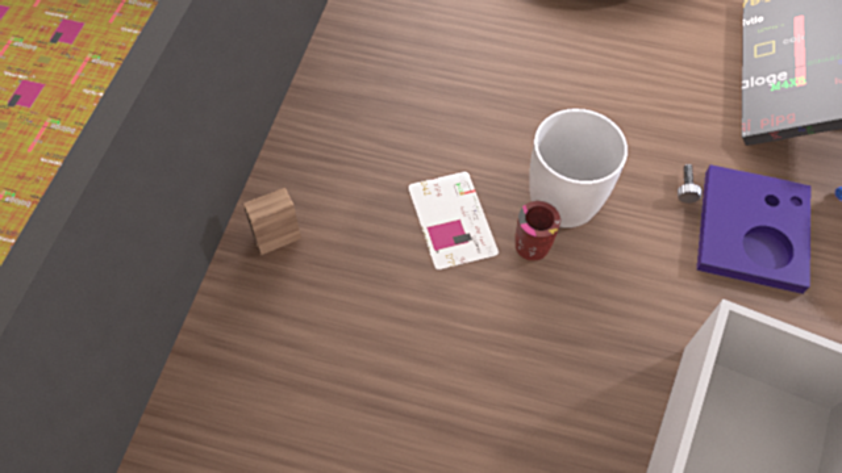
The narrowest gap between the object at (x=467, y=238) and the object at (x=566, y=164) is 4.2 cm.
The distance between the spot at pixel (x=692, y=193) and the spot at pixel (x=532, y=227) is 14.2 cm.
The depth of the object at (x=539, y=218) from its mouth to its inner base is 4.1 cm.
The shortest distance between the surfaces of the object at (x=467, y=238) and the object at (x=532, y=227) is 1.5 cm.
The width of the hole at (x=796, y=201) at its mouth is 1.1 cm.
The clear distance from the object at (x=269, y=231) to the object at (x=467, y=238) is 10.0 cm.
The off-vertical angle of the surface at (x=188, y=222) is 0 degrees.
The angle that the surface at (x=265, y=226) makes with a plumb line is 0 degrees.
